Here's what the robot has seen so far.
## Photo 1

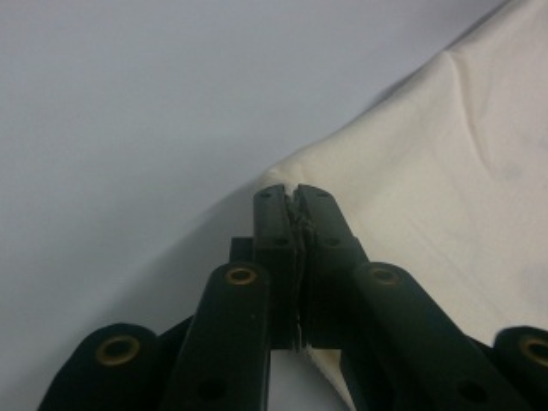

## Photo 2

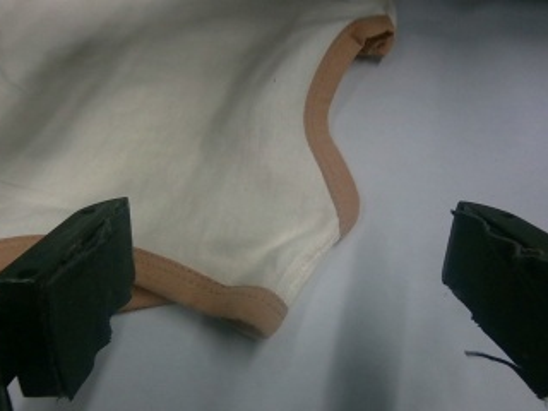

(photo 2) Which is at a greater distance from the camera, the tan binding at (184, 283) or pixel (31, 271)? From the camera's viewpoint, the farther of the tan binding at (184, 283) and pixel (31, 271) is the tan binding at (184, 283).
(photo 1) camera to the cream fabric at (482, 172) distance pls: From where the picture was taken, the cream fabric at (482, 172) is about 0.166 metres away.
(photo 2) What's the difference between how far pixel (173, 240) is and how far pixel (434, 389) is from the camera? Pixel (173, 240) is more remote from the camera than pixel (434, 389) by 0.025 metres.
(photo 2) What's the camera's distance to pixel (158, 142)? From where the picture was taken, pixel (158, 142) is about 0.163 metres away.
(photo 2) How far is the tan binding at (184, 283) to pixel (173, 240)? The real-world distance between the tan binding at (184, 283) and pixel (173, 240) is approximately 0.019 metres.
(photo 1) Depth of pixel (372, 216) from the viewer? The estimated depth of pixel (372, 216) from the camera is 0.133 metres.
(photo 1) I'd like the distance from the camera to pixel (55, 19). The photo places pixel (55, 19) at a depth of 0.174 metres.
